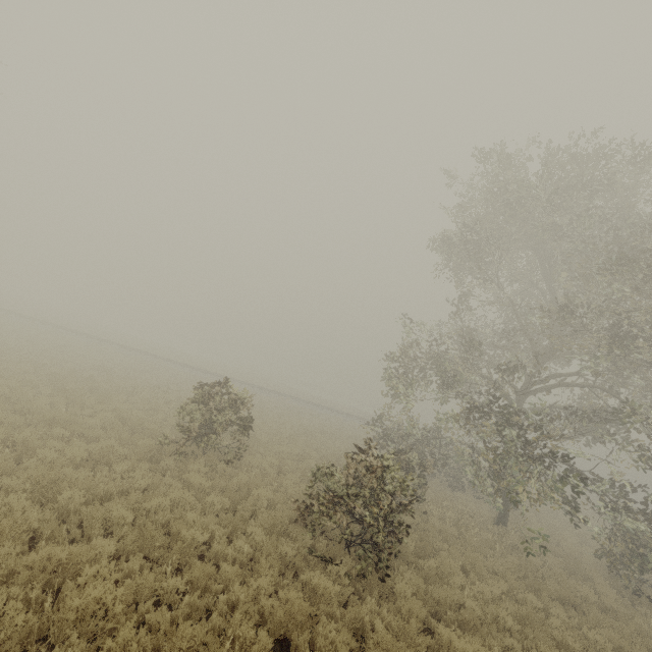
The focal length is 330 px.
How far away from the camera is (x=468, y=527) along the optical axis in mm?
13195

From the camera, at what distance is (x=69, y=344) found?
1089 inches

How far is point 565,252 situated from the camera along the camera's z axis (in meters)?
14.1

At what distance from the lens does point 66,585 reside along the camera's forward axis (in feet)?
16.7

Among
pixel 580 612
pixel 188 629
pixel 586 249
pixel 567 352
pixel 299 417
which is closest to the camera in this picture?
pixel 188 629

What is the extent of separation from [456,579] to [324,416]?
82.5 ft

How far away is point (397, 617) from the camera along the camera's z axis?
6.84 m

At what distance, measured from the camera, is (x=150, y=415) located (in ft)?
51.7

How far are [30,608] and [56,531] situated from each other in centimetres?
140

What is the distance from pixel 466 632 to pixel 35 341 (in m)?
29.1

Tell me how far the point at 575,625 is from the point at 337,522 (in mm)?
7547

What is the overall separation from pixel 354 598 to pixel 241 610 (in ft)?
9.36

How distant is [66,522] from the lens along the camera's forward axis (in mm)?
7059

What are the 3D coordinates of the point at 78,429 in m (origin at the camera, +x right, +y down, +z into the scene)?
(-8.16, 3.42, 10.77)

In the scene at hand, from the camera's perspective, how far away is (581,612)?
9.46 m

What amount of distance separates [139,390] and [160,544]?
47.1ft

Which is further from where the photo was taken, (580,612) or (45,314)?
(45,314)

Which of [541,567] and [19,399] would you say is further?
[541,567]

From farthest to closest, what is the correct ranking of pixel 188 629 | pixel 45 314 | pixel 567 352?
pixel 45 314, pixel 567 352, pixel 188 629

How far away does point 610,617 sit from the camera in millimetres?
10523

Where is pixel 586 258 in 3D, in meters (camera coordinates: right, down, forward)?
(9.86, -2.57, 12.35)

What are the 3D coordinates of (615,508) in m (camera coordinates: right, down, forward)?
(10.45, 6.59, 11.75)

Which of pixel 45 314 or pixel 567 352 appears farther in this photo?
pixel 45 314
